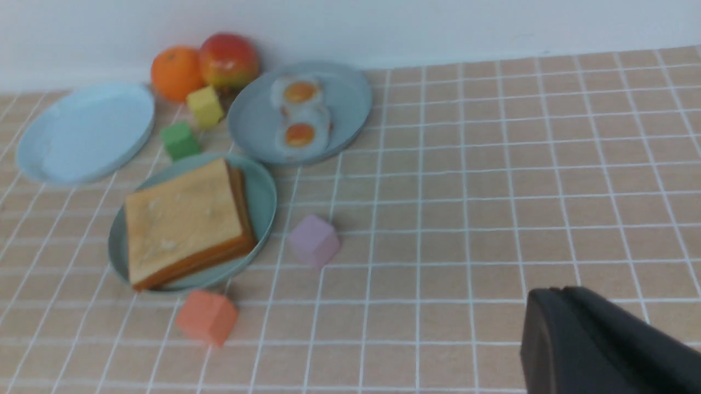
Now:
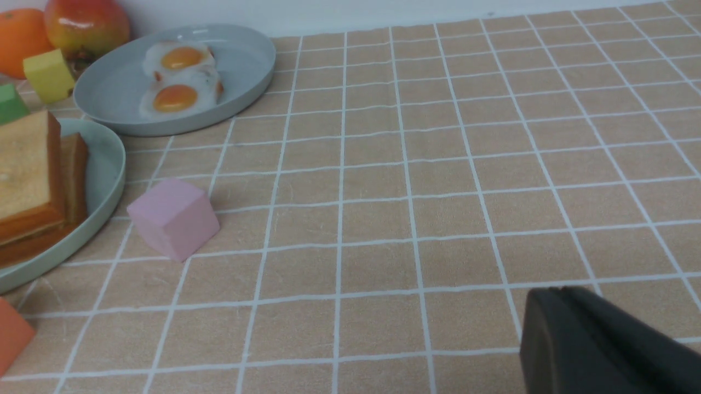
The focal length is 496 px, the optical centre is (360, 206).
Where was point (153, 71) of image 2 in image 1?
[279, 105]
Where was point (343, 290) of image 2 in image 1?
[421, 297]
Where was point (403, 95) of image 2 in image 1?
[466, 136]
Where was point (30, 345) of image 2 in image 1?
[237, 320]
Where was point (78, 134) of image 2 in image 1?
[239, 169]
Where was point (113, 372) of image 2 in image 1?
[289, 340]
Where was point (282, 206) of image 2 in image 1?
[380, 231]
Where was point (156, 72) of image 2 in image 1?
[282, 107]
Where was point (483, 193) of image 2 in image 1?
[518, 229]
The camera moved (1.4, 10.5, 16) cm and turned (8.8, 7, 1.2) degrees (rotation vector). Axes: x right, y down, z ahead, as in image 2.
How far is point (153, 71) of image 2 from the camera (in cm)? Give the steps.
Same point in image 1: (279, 105)
Lens distortion: small
Without the rotation = (279, 105) rotated by (-8.8, -7, -1.2) degrees = (216, 183)
Parallax in y = 183 - 71 = 112 px
Pixels from centre = 183 - 206 = -23 px
Depth = (focal length * move down - pixels from centre * move ahead) / parallax = (496 * 10.5 - (-23) * 16) / 112 = (5208 - (-368)) / 112 = 5576 / 112 = 49.8 cm
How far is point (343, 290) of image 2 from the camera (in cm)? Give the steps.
Same point in image 1: (421, 297)
Lens distortion: small
Without the rotation = (421, 297) rotated by (-8.8, -7, -1.2) degrees = (364, 377)
Parallax in y = 377 - 290 = 87 px
Pixels from centre = 377 - 206 = 171 px
Depth = (focal length * move down - pixels from centre * move ahead) / parallax = (496 * 10.5 - 171 * 16) / 87 = (5208 - 2736) / 87 = 2472 / 87 = 28.4 cm
